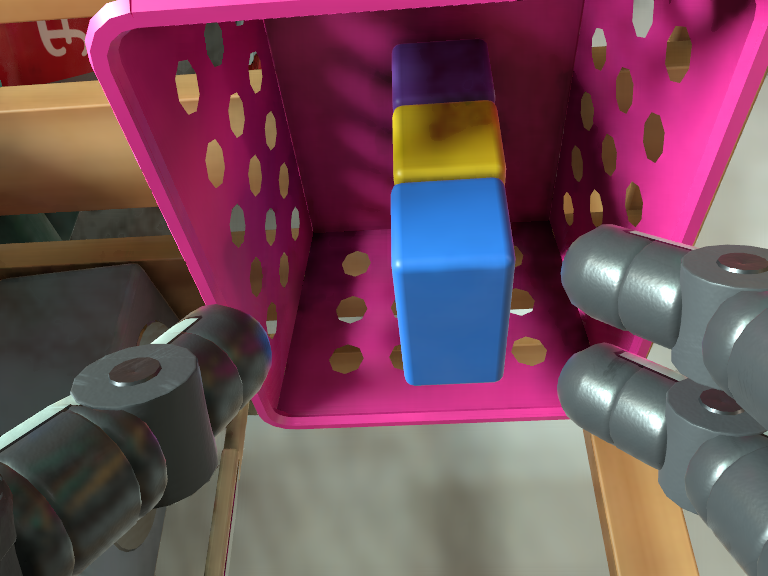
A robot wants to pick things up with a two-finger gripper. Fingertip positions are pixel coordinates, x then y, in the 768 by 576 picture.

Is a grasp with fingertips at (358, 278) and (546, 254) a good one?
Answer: Yes

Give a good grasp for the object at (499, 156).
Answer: [[360, 249], [540, 240]]

